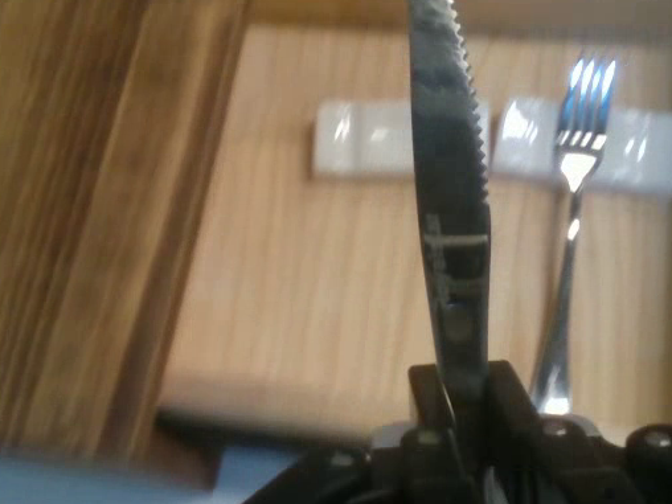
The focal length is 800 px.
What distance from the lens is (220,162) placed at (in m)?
0.498

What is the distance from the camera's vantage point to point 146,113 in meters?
0.389

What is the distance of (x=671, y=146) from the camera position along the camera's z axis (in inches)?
17.86

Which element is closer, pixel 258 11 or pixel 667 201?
pixel 667 201

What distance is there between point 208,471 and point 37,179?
7.03 inches

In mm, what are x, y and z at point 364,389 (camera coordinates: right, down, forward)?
(16, 77, 442)

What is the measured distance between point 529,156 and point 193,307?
212 mm

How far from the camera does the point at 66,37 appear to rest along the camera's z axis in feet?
1.342

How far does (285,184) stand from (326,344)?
0.104m

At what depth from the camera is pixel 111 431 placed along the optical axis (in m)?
0.332

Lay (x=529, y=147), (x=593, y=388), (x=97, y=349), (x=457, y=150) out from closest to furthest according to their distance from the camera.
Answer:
(x=457, y=150) → (x=97, y=349) → (x=593, y=388) → (x=529, y=147)

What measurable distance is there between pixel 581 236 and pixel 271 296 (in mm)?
180

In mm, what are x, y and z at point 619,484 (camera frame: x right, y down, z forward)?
(39, 32, 112)

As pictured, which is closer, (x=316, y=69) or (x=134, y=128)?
(x=134, y=128)

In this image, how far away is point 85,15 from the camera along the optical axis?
41.4cm

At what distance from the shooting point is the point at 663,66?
49.4cm

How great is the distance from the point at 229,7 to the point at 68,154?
110 millimetres

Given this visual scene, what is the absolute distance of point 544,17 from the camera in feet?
1.651

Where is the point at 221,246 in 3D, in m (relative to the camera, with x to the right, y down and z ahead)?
(-0.068, -0.003, 0.476)

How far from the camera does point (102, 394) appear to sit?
13.27 inches

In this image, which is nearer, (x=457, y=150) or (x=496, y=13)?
(x=457, y=150)

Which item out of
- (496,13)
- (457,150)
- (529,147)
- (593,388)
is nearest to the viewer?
(457,150)

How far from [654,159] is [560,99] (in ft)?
0.230
